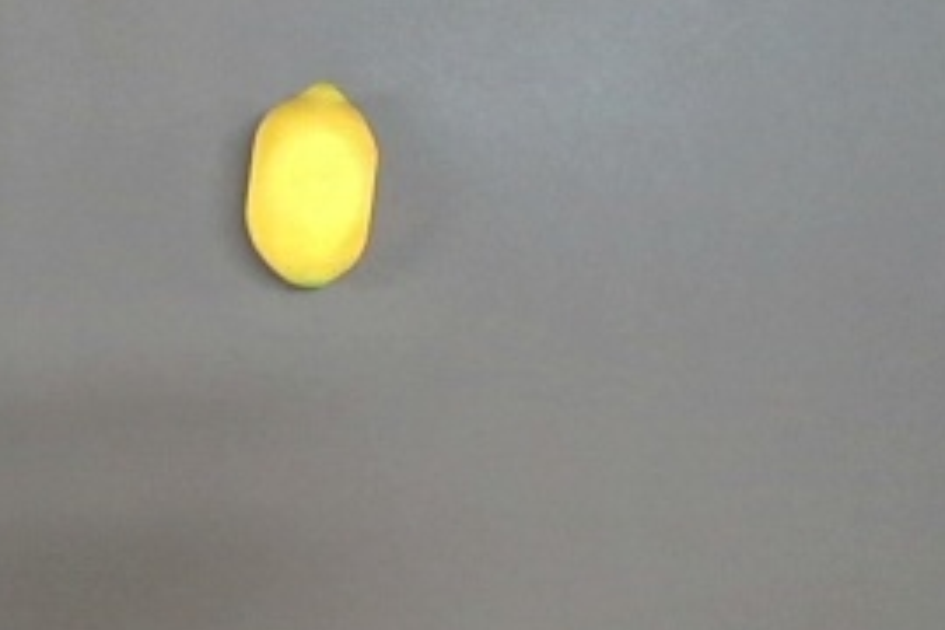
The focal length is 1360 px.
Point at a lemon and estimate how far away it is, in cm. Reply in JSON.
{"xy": [313, 162], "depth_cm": 58.7}
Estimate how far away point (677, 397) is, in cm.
65.0
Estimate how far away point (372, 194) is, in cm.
60.1
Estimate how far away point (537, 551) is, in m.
0.655
